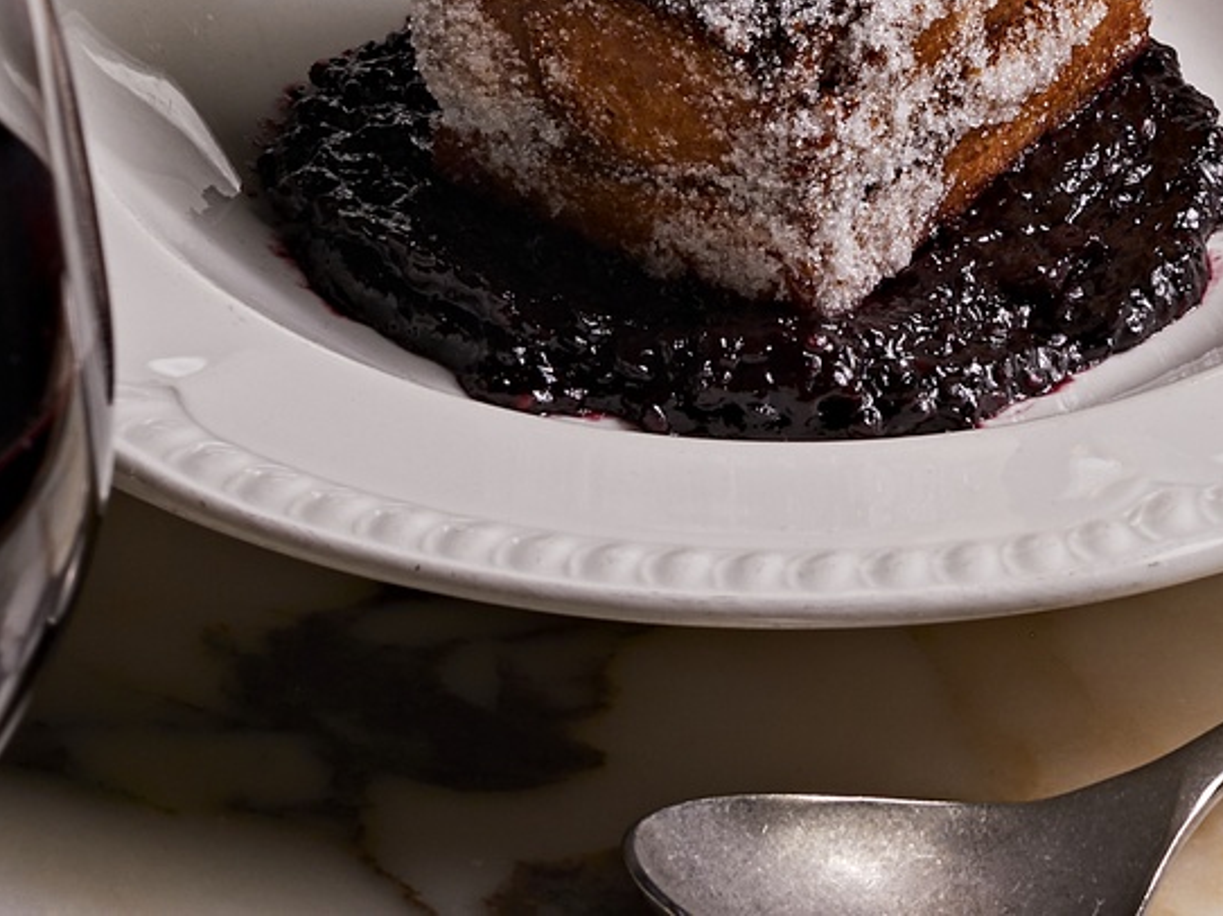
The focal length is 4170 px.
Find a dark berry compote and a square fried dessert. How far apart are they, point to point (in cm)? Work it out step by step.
Dark berry compote: pixel (720, 346), depth ≈ 50.4 cm
Square fried dessert: pixel (784, 28), depth ≈ 50.0 cm
Gap in the image plane ≈ 3.9 cm
Depth gap = 50.4 - 50.0 = 0.4 cm
Total distance = √(gap in the image plane² + depth gap²) = √(3.9² + 0.4²) = 3.9 cm
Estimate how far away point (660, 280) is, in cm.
52.7
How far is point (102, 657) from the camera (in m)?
0.447
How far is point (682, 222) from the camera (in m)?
0.521
